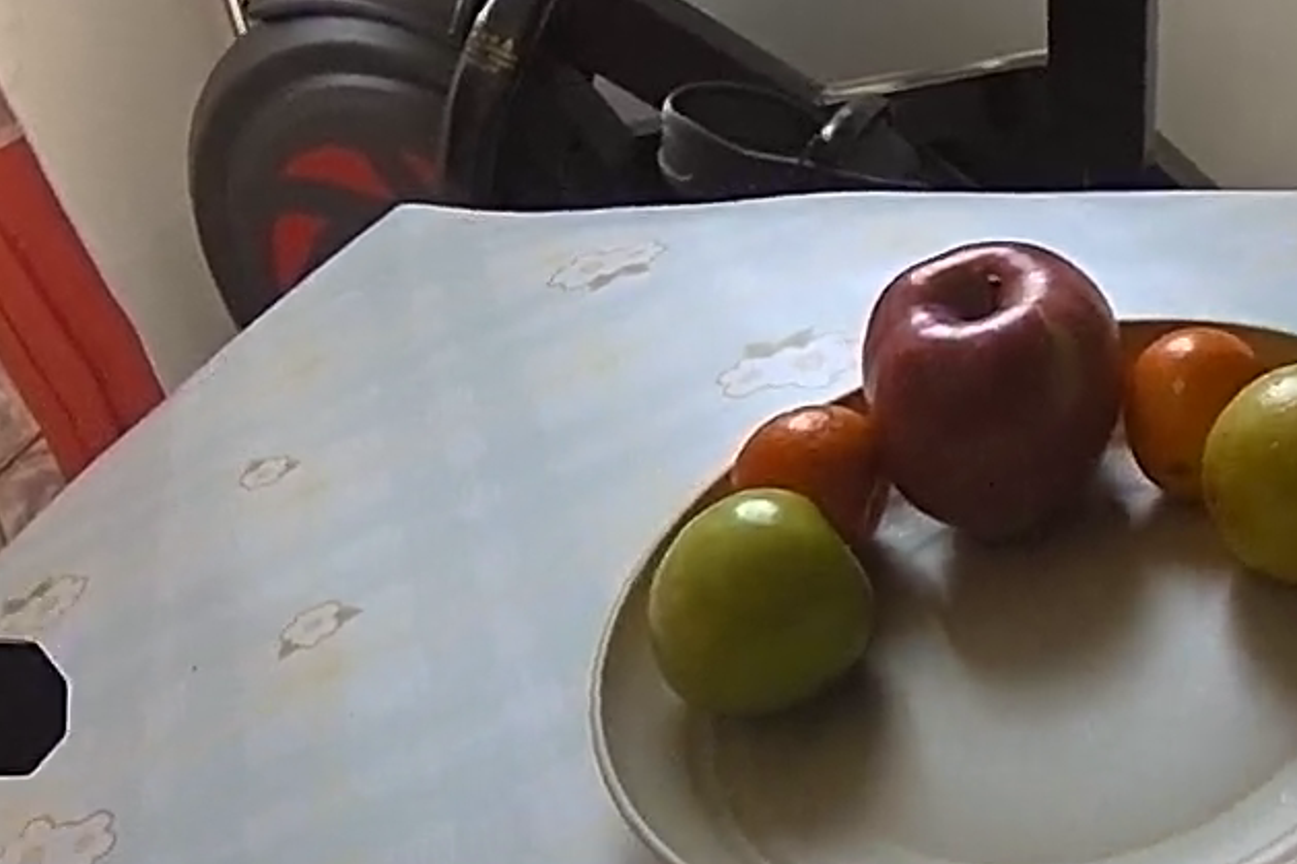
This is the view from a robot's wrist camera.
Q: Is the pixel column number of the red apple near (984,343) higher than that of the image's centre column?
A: yes
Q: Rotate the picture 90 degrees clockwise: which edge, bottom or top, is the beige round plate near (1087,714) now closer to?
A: bottom
